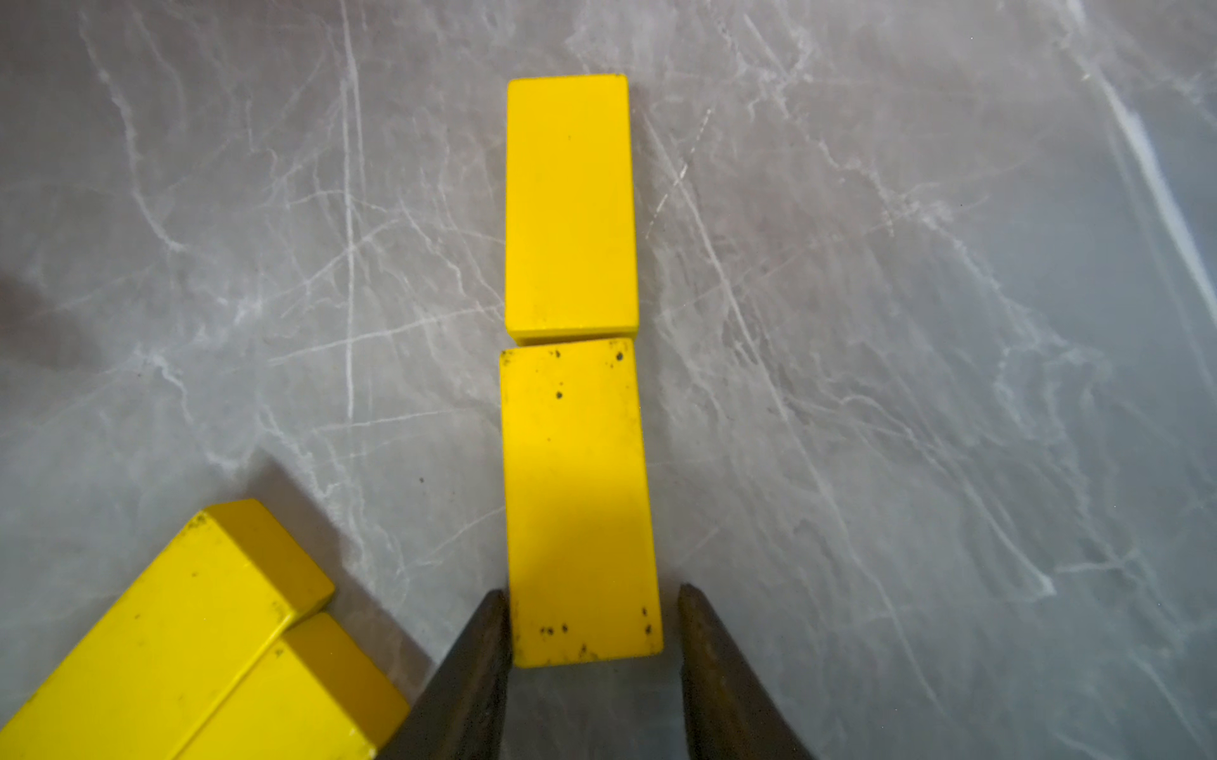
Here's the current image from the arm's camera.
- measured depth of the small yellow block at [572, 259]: 10 cm.
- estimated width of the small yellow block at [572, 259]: 3 cm.
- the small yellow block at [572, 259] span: 6 cm.
